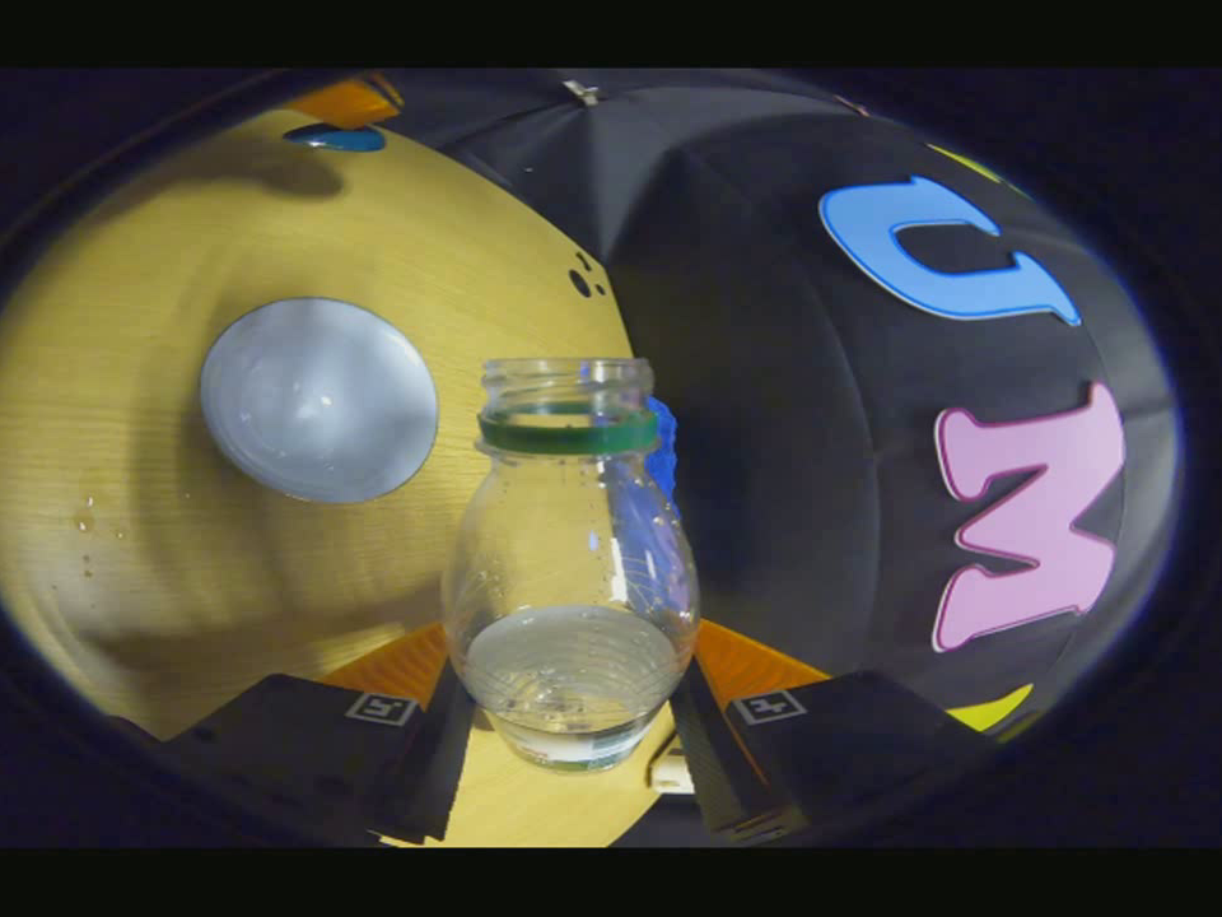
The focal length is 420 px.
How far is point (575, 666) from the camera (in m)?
0.089
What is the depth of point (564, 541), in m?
0.086
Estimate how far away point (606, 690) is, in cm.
9.1
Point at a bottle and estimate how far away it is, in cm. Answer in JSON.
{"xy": [570, 577], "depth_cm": 8.7}
